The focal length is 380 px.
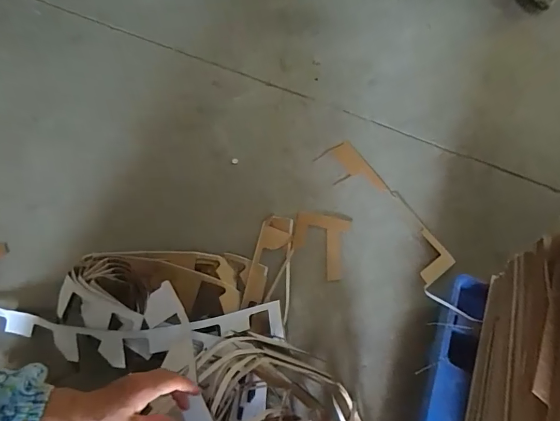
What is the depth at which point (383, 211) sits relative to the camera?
1040 mm

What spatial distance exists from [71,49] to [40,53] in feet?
0.274

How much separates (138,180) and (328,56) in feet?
2.506

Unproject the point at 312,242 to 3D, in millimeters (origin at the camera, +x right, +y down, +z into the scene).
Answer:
(84, 82, 976)

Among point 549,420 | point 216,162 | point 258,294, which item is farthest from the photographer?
point 216,162

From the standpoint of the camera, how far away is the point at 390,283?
0.945 m

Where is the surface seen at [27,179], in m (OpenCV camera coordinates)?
(-0.706, -0.086, 1.067)

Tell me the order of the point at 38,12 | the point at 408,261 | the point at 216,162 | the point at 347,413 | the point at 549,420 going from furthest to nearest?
the point at 38,12
the point at 216,162
the point at 408,261
the point at 347,413
the point at 549,420

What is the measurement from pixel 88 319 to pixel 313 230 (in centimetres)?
54.8

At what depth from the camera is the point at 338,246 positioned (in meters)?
0.981

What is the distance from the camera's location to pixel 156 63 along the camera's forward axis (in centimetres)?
123.0

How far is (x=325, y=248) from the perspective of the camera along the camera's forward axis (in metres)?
0.969

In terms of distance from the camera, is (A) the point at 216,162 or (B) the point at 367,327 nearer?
(B) the point at 367,327

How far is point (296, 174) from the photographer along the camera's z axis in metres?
1.067

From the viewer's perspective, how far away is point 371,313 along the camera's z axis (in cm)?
90.4

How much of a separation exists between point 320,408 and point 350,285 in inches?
11.35

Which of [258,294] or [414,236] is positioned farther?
[414,236]

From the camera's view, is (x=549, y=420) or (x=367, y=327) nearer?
(x=549, y=420)

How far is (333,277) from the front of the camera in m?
0.934

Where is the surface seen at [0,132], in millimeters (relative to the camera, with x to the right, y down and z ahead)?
(-795, -221, 1083)

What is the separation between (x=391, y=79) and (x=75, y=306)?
1.141m

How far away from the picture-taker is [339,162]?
1.094 meters

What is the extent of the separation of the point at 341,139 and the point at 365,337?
0.643 meters
